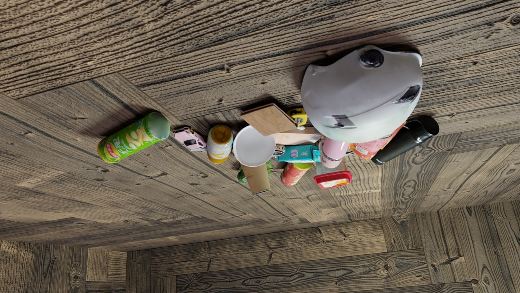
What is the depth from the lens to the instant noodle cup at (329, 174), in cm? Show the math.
Edge pixels: (313, 177), (352, 176)
Actual span parallel to the image plane ≈ 12.7 cm
Span in the image = √((352 − 313)² + (177 − 176)²) = 39 px
Focal length ≈ 370 px
Distance from the camera = focal length × actual span / span in the image = 370 × 12.7 / 39 = 120.5 cm
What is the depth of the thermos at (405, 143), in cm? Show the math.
Edge pixels: (371, 159), (436, 120)
Actual span parallel to the image plane ≈ 23.2 cm
Span in the image = √((436 − 371)² + (159 − 120)²) = 76 px
Distance from the camera = focal length × actual span / span in the image = 370 × 23.2 / 76 = 112.9 cm
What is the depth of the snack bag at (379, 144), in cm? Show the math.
Edge pixels: (349, 146), (405, 123)
Actual span parallel to the image plane ≈ 17.5 cm
Span in the image = √((405 − 349)² + (146 − 123)²) = 61 px
Distance from the camera = focal length × actual span / span in the image = 370 × 17.5 / 61 = 106.1 cm
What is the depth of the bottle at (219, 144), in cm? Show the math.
Edge pixels: (221, 124), (217, 163)
Actual span parallel to the image plane ≈ 11.0 cm
Span in the image = √((221 − 217)² + (163 − 124)²) = 39 px
Distance from the camera = focal length × actual span / span in the image = 370 × 11.0 / 39 = 104.4 cm
